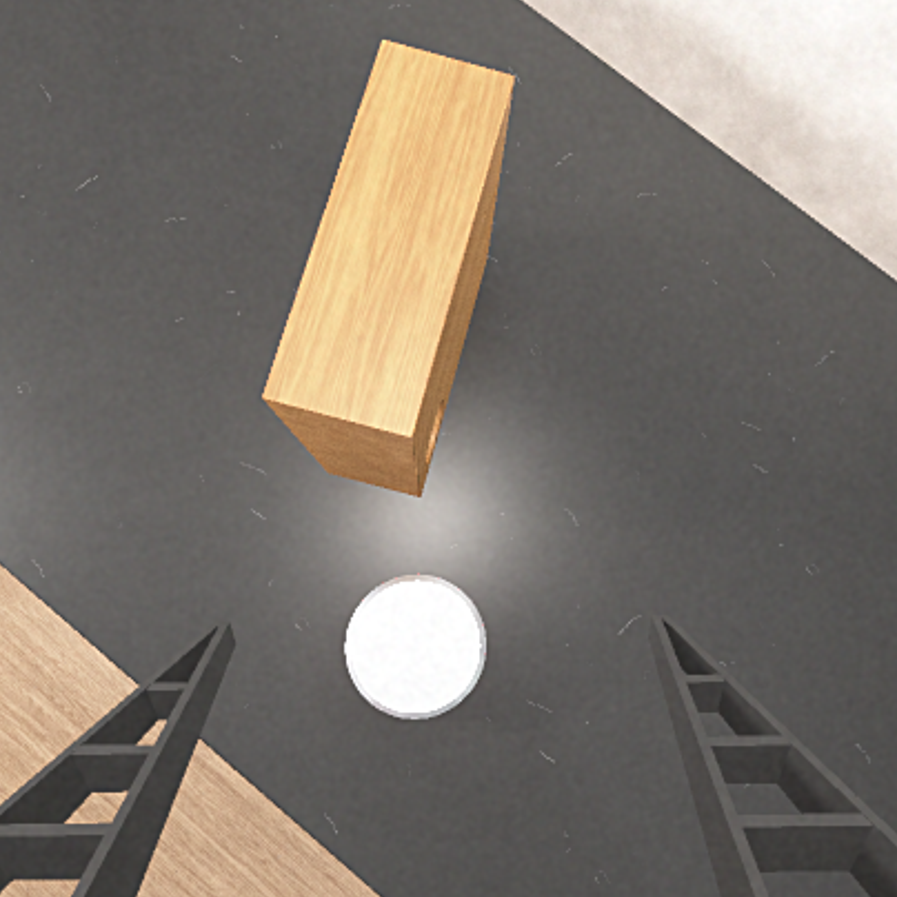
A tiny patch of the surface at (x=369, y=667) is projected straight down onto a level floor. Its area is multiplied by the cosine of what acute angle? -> 1 degree.
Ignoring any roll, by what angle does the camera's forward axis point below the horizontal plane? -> 77 degrees.
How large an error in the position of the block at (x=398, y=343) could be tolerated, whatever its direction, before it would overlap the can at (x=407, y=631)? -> 5 cm.
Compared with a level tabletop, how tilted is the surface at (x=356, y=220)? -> 0 degrees.
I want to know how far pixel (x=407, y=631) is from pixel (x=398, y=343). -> 19 cm.
